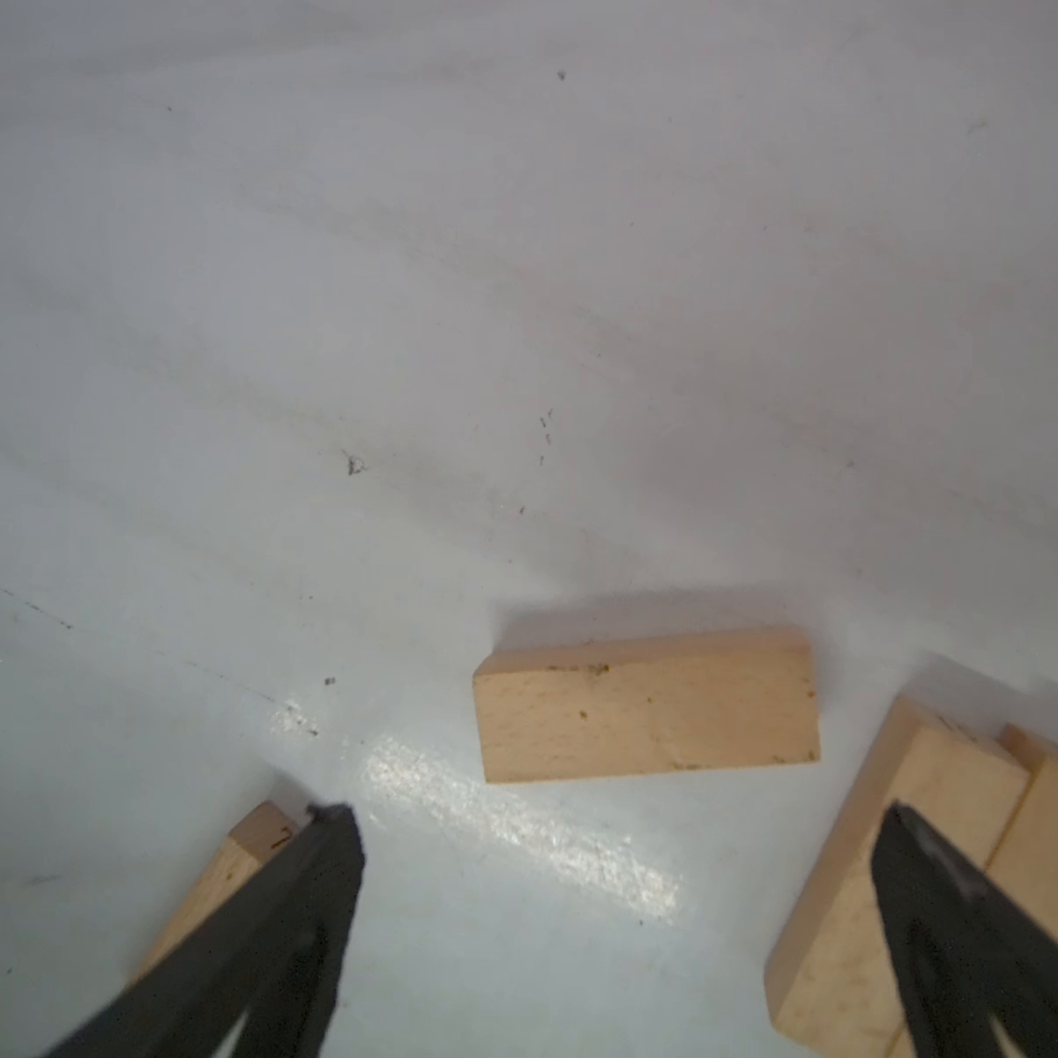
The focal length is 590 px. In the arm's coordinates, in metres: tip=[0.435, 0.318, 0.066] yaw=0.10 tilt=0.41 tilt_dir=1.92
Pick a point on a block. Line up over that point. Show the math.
Block: at (677, 703)
Where the gripper would land: (626, 733)
Offset right in the image ≈ 0.011 m
Offset up in the image ≈ 0.007 m
Image right, in the arm's axes = (cos(yaw), sin(yaw)) = (cos(0.10), sin(0.10)) = (0.995, 0.100)
Image up, in the arm's axes = (-sin(yaw), cos(yaw)) = (-0.100, 0.995)
Move = offset right · image right + offset up · image up = 0.011 · (0.995, 0.100) + 0.007 · (-0.100, 0.995) = (0.010, 0.008) m
Target = tip + move = (0.435, 0.318) + (0.010, 0.008) = (0.445, 0.326) m
Distance to move = √(0.010² + 0.008²) = 0.013 m
Lined up already (within 0.02 m)? 0.013 < 0.02, so yes
